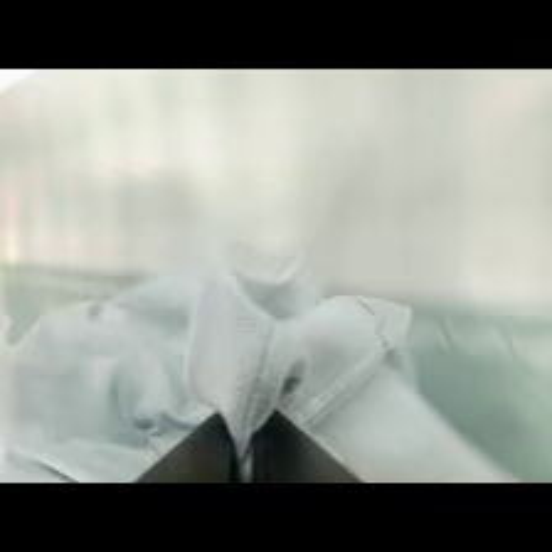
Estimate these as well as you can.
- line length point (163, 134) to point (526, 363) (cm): 33.7
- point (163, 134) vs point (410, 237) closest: point (410, 237)
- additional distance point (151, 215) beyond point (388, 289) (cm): 15.4
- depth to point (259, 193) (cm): 41.7
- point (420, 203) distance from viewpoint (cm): 32.7
